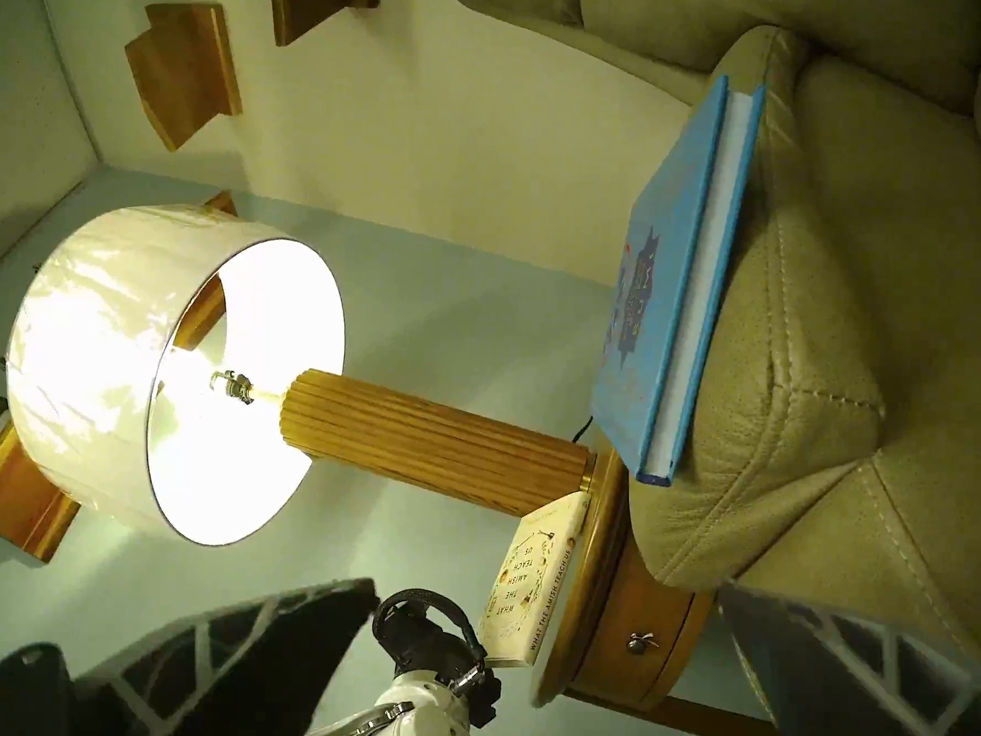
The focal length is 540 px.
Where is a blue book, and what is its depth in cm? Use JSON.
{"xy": [670, 290], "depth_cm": 21.5}
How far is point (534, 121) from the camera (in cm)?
113.6
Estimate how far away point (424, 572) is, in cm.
100.9
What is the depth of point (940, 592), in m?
0.15
